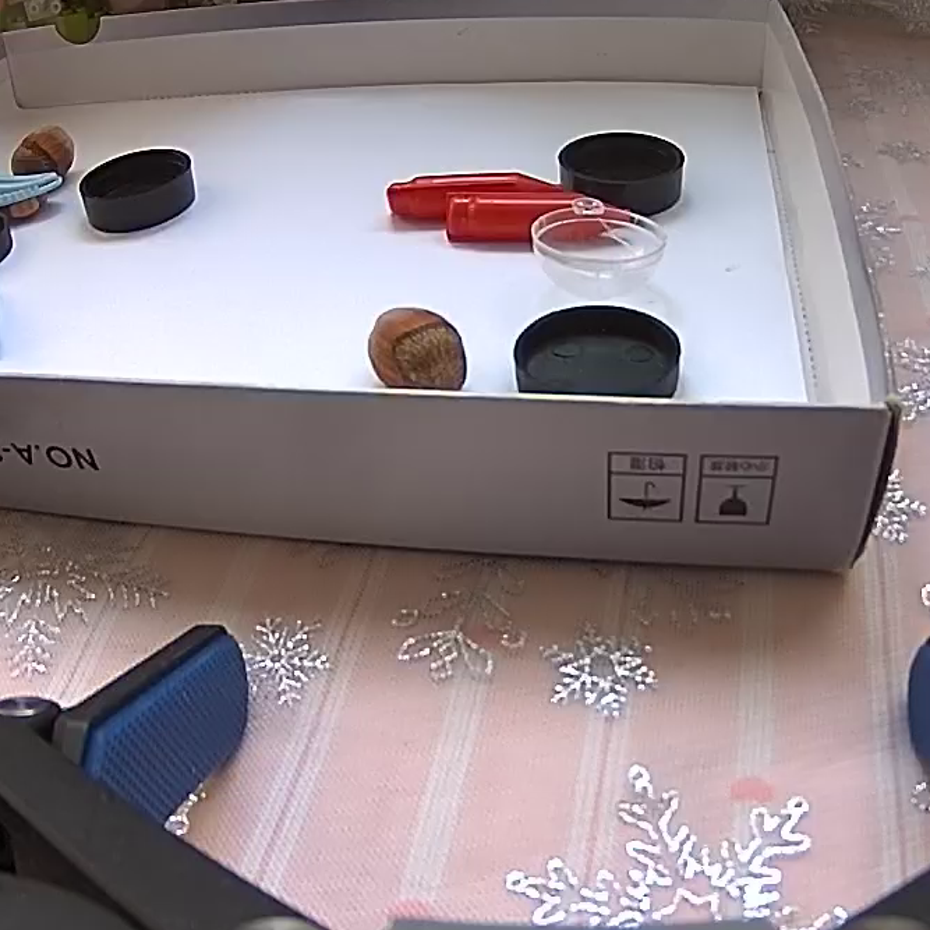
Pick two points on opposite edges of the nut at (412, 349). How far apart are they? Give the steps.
Physical size ≈ 1.9 cm
Opposite edges: (368, 349), (463, 349)
Size in the image = 463 − 368 = 95 px
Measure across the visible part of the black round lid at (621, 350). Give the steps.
Physical size ≈ 3.4 cm
Opposite edges: (515, 347), (679, 353)
Size in the image = √((679 − 515)² + (353 − 347)²) = 164 px
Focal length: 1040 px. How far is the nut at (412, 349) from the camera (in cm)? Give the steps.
Depth = focal length × physical size ÷ size in the image = 1040 × 1.9 ÷ 95 = 20.8 cm
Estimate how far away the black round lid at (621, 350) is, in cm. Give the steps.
Depth = focal length × physical size ÷ size in the image = 1040 × 3.4 ÷ 164 = 21.6 cm
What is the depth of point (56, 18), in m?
0.372
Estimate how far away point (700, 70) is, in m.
0.338
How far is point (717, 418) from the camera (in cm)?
15.0
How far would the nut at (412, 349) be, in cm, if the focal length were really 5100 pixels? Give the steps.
Depth = focal length × physical size ÷ size in the image = 5100 × 1.9 ÷ 95 = 102.0 cm
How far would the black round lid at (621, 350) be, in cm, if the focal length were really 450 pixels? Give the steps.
Depth = focal length × physical size ÷ size in the image = 450 × 3.4 ÷ 164 = 9.3 cm
